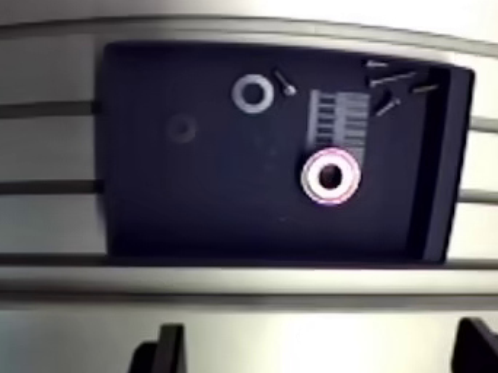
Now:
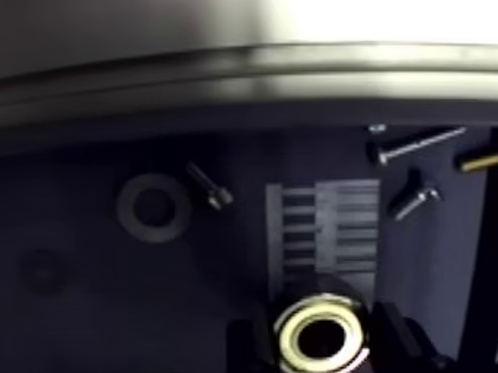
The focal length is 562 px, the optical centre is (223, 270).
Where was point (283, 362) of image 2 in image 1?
[308, 188]
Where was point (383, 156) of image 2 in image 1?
[373, 82]
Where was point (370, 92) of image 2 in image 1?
[371, 50]
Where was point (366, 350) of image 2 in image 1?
[355, 186]
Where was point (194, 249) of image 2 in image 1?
[269, 120]
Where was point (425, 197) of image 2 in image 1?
[393, 104]
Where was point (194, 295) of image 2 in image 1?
[265, 148]
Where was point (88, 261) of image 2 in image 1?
[209, 121]
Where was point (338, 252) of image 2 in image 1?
[345, 133]
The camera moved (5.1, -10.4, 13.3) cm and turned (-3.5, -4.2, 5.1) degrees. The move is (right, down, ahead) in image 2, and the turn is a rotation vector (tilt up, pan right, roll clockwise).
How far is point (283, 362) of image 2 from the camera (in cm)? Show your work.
In image 1: (308, 188)
Lens distortion: small
Corrected for the turn = (308, 188) rotated by (3.5, 4.2, -5.1) degrees = (342, 142)
Shift in y = 142 - 362 = -220 px
Pixels from centre = 142 - 270 = -128 px
Depth = (focal length * move down - pixels from centre * move ahead) / shift = (562 * (-10.4) - (-128) * 13.3) / (-220) = (-5844.8 - (-1702.4)) / (-220) = -4142.4 / (-220) = 18.8 cm
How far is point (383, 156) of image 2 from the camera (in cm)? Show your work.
In image 1: (373, 82)
Lens distortion: too large to triangulate
Depth by eye ≈ 15.8 cm
